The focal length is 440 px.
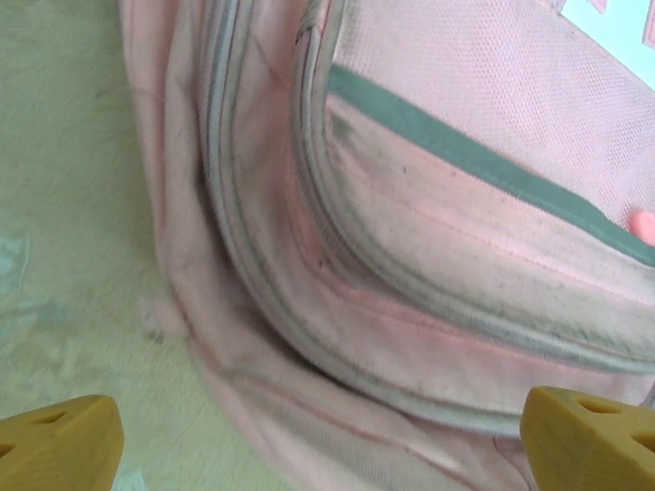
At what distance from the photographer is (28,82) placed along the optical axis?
13.6 cm

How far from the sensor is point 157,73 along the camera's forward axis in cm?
13.8

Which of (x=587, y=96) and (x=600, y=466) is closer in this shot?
(x=600, y=466)

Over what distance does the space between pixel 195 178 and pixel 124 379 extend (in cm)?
6.8

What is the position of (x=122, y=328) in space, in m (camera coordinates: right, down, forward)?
(-0.066, 0.027, 0.138)

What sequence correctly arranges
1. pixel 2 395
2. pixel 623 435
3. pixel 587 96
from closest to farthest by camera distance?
pixel 623 435, pixel 2 395, pixel 587 96

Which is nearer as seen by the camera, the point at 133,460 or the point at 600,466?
the point at 600,466

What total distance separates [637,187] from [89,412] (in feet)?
0.795

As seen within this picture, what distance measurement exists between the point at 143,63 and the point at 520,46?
0.146 m

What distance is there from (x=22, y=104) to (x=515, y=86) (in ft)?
0.582

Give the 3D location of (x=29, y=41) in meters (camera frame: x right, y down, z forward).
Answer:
(-0.095, -0.065, 0.138)

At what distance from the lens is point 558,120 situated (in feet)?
0.624

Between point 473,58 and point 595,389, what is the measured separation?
0.145 metres

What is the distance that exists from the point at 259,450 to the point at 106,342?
0.207ft

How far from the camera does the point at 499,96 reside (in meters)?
0.174

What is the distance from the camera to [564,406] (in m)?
0.080

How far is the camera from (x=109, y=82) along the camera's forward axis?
14.8 centimetres

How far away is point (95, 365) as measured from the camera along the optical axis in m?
0.133

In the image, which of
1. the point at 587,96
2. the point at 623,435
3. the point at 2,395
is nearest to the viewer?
the point at 623,435

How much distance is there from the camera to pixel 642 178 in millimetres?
216

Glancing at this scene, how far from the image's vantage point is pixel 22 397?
0.122 m

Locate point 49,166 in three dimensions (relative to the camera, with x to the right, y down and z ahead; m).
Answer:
(-0.087, -0.025, 0.135)
